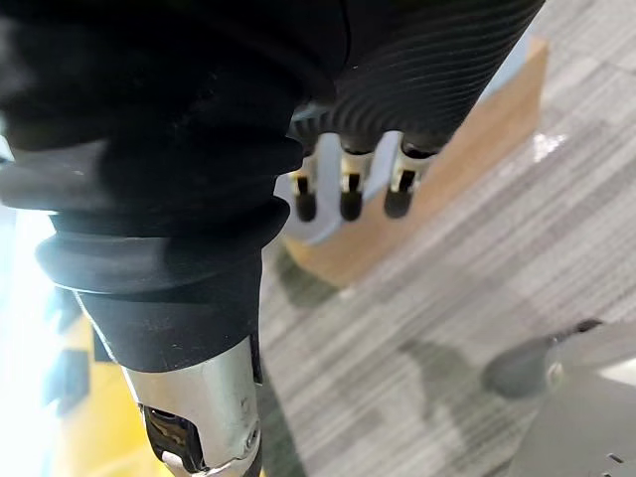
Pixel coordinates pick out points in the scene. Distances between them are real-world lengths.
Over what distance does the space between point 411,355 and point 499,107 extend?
44.0 cm

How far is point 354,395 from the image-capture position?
0.584 meters

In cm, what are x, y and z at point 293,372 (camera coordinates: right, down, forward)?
(-3.4, 26.4, 66.0)

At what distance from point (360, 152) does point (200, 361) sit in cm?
10.0

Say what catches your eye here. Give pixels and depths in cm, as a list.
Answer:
- grey carpet [447,298]: 55.2 cm

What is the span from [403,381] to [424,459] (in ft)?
0.400

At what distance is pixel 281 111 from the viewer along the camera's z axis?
0.199 feet

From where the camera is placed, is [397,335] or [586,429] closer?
[586,429]

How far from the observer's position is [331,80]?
66mm

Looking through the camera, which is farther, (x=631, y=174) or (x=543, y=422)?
(x=631, y=174)

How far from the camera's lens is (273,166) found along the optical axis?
63 millimetres

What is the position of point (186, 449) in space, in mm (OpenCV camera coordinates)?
(-33, 53, 81)

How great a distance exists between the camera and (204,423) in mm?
77

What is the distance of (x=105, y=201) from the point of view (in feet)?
0.162

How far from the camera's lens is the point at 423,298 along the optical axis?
1.878ft

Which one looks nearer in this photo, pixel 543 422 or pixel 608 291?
pixel 543 422

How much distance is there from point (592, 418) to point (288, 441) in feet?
1.812

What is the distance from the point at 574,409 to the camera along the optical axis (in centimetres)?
22.1
